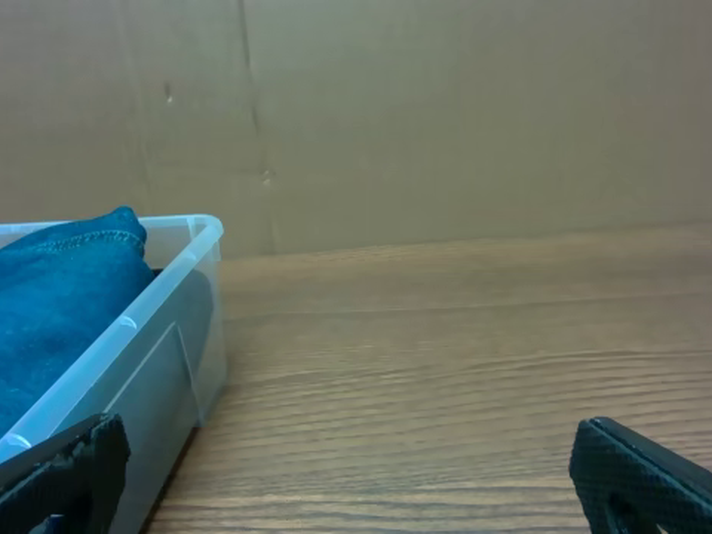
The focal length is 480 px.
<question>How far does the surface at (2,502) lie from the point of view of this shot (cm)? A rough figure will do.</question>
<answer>6</answer>
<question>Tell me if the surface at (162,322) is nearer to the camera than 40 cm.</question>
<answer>yes</answer>
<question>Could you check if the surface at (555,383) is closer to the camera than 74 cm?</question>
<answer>yes</answer>
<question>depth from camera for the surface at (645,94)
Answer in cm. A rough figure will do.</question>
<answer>56</answer>
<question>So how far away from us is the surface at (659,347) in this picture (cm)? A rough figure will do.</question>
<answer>41</answer>
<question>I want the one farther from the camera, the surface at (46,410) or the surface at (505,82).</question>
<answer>surface at (505,82)</answer>
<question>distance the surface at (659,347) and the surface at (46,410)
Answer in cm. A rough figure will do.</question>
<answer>44</answer>
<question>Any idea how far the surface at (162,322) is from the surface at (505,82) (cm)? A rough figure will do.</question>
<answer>47</answer>
